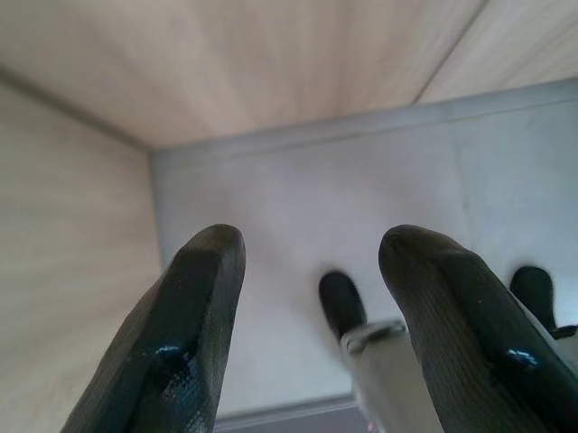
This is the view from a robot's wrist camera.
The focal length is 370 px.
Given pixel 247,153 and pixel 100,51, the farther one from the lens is pixel 247,153.
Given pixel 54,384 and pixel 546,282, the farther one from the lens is pixel 546,282.
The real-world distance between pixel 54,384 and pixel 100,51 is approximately 13.7in.
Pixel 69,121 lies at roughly 18.5in from the camera.
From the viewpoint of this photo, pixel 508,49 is 18.0in away.
